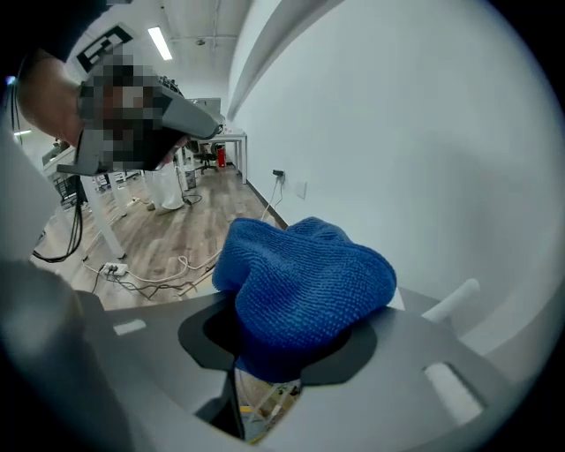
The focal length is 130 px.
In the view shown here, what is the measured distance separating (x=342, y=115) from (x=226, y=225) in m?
0.995

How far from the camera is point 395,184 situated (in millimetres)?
288

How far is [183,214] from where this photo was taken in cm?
110.5

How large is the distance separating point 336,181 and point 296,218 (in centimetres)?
37.2

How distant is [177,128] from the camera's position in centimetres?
9.0

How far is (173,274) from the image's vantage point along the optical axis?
1.851 ft

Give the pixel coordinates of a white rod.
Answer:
[450, 301]

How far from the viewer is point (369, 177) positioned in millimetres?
354

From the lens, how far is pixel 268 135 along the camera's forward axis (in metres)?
0.972

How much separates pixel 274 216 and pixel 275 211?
49mm

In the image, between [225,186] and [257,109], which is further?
[225,186]

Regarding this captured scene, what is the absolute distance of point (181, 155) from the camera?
144.3 centimetres

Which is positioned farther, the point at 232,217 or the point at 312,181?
the point at 232,217

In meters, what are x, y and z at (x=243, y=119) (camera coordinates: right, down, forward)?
(-0.624, -1.644, 1.748)

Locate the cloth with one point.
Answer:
(305, 278)

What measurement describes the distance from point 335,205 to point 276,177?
1.938 ft

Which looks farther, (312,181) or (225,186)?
(225,186)

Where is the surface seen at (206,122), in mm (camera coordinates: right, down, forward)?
(-76, -100, 102)

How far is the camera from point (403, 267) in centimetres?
29.1
